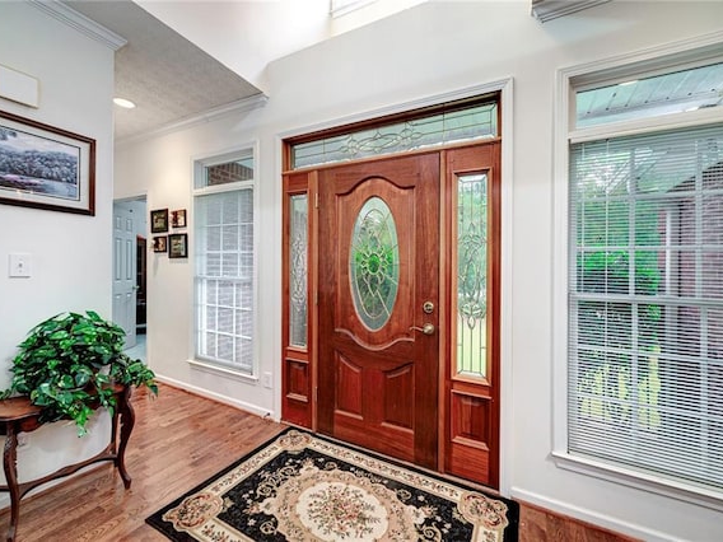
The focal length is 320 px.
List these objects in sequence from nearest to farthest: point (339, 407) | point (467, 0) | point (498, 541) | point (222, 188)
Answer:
point (498, 541)
point (467, 0)
point (339, 407)
point (222, 188)

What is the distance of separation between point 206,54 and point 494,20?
1.86 metres

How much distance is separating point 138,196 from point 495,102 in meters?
3.69

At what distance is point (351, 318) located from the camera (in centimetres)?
235

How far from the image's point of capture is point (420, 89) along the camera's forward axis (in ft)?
6.86

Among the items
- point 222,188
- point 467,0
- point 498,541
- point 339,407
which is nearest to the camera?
point 498,541

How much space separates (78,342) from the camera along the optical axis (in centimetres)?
164

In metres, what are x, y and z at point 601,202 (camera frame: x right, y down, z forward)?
(1.24, -0.35, 1.72)

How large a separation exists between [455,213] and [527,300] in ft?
2.15

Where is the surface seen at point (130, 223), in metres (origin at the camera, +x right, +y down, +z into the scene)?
(-3.64, -0.76, 4.98)

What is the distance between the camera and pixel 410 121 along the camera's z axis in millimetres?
2197

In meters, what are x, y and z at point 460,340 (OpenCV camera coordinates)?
(0.61, 0.43, 2.04)

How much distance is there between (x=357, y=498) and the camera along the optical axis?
180 cm

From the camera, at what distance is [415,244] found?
6.96 feet

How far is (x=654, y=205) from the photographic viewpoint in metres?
1.63

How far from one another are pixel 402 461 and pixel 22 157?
113 inches

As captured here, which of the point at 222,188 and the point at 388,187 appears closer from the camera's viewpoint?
the point at 388,187

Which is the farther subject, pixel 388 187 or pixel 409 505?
pixel 388 187

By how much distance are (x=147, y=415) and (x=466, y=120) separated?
11.1ft

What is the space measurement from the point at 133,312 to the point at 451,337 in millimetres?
4964

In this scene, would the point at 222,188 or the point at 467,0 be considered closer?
the point at 467,0

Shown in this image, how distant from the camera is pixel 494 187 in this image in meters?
1.92

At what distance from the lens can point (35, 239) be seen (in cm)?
175
